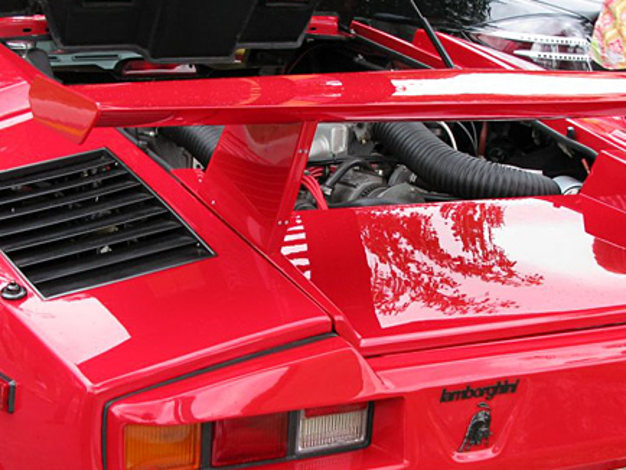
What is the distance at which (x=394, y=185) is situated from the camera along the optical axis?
364cm

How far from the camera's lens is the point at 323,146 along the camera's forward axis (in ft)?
12.4

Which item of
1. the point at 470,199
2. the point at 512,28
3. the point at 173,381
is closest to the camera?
the point at 173,381

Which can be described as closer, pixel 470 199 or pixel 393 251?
pixel 393 251

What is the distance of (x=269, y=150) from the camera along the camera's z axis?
2357 millimetres

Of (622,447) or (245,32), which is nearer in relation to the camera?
(622,447)

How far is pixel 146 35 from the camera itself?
3.45 m

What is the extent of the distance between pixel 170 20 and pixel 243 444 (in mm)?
1658

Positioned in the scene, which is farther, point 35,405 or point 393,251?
point 393,251

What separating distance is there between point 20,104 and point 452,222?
3.22ft

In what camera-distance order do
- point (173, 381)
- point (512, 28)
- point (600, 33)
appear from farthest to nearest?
point (512, 28), point (600, 33), point (173, 381)

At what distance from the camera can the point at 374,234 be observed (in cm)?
280

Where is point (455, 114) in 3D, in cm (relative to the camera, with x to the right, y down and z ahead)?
(23, -20, 215)

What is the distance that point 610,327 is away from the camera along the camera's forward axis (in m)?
2.40

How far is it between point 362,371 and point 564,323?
46cm

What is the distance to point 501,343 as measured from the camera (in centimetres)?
229

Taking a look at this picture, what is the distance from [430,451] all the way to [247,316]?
1.26 ft

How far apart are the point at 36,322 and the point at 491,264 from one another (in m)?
0.98

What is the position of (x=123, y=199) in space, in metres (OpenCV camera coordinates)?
(-0.37, -0.07, 2.50)

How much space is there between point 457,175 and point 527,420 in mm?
1401

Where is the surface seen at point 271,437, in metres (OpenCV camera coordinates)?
(-0.07, 0.33, 2.08)

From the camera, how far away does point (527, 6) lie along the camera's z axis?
7044 mm

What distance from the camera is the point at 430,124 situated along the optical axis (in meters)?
4.01
